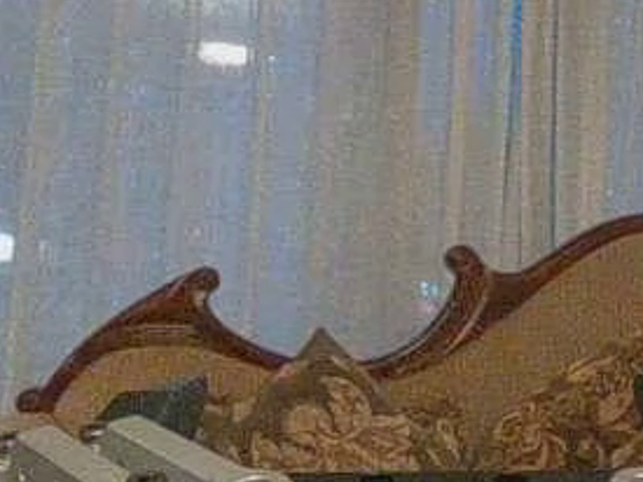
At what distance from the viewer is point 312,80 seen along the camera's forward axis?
103.29 inches

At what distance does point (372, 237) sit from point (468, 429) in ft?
2.955

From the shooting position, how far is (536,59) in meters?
2.716

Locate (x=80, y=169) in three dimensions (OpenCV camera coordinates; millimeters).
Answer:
(-653, -197, 2545)

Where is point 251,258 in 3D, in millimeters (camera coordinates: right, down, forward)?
(-194, 47, 2626)

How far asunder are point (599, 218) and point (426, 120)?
60.2 centimetres

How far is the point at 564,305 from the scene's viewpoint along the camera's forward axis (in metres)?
2.038

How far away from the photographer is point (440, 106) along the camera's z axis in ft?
8.758

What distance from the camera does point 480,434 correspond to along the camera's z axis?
6.049 feet

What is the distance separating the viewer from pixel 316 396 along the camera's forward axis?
167.2 cm

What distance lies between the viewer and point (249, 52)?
2.596 meters

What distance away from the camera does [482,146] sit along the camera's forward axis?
2.682 metres

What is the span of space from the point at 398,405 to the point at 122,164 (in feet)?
3.918

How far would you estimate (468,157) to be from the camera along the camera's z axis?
8.780ft

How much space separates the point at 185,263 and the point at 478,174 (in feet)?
2.874

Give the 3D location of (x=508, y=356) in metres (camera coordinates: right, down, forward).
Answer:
(0.409, 0.251, 2.010)
